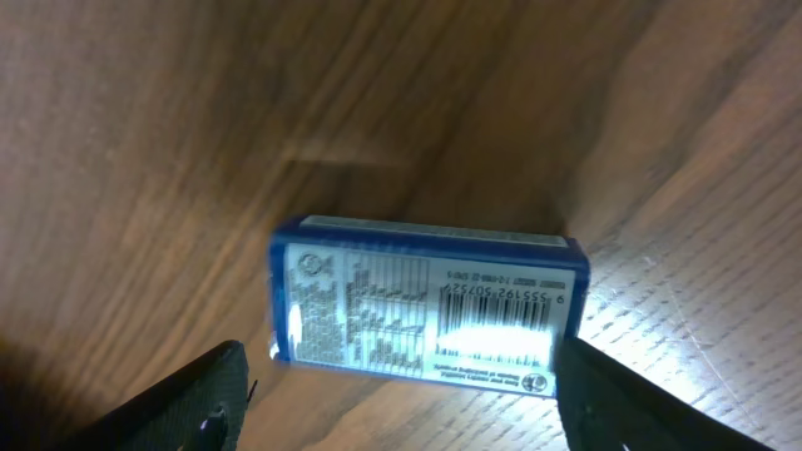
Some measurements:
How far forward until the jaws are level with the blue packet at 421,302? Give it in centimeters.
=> 0.9cm.
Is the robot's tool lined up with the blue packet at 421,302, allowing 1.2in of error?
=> yes
